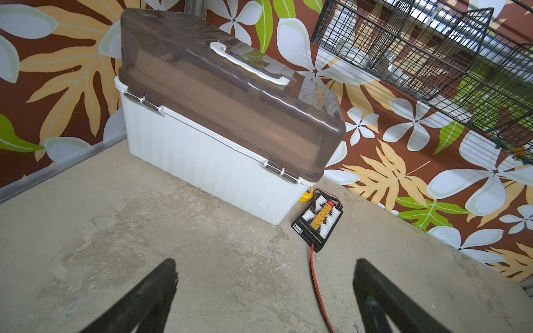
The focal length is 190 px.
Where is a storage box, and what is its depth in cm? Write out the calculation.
Position in the image: (230, 121)
Opposite edges: (122, 64), (324, 166)
Size in pixels = √((324 − 122)² + (166 − 64)²) = 226 px
True size ≈ 30.8 cm
Depth = focal length × true size / size in pixels = 190 × 30.8 / 226 = 25.9 cm
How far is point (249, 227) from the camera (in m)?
0.339
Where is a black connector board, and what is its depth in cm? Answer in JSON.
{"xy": [313, 226], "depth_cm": 37.7}
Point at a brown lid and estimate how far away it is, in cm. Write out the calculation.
Position in the image: (195, 70)
Opposite edges: (121, 31), (339, 143)
Size in pixels = √((339 − 121)² + (143 − 31)²) = 245 px
True size ≈ 30.5 cm
Depth = focal length × true size / size in pixels = 190 × 30.5 / 245 = 23.7 cm
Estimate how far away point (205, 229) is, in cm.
30.7
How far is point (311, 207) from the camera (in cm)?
41.1
